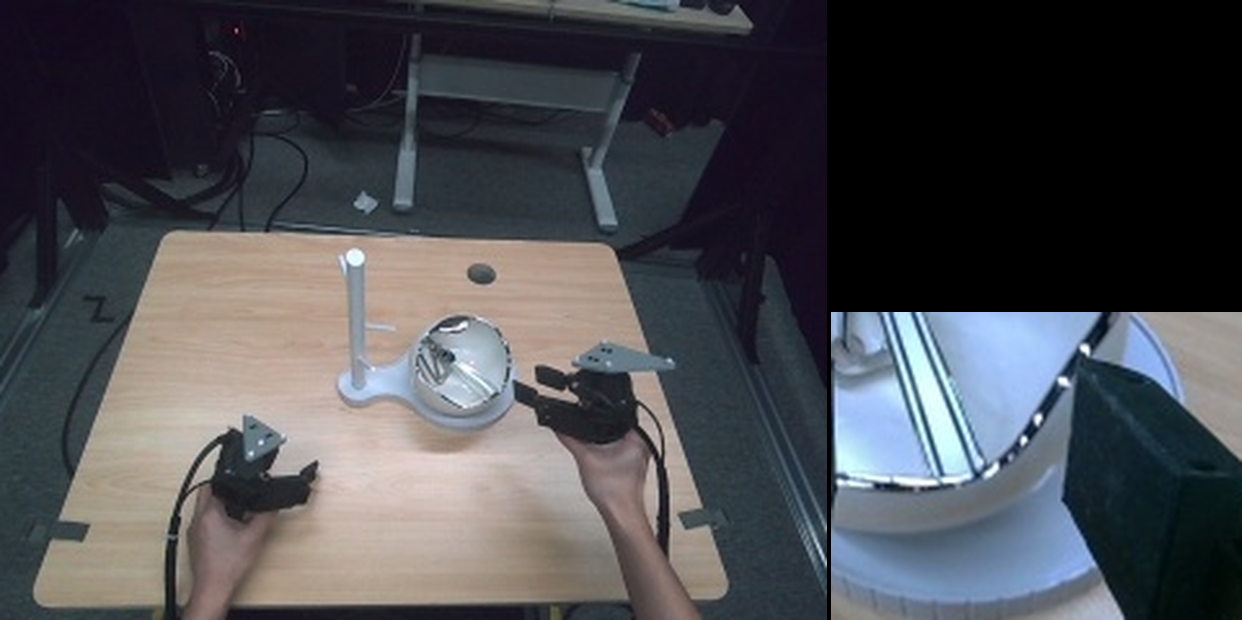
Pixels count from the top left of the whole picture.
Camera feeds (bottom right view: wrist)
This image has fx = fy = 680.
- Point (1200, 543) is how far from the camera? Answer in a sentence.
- The depth of point (1200, 543) is 83 millimeters.
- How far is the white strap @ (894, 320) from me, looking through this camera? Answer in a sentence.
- From the lens, the white strap @ (894, 320) is about 215 millimeters away.
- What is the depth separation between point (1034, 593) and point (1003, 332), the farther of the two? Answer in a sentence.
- The front-to-back separation from point (1034, 593) back to point (1003, 332) is 37 millimeters.
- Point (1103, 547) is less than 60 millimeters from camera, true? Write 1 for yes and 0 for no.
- 0
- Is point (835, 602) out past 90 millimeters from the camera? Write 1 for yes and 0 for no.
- 1
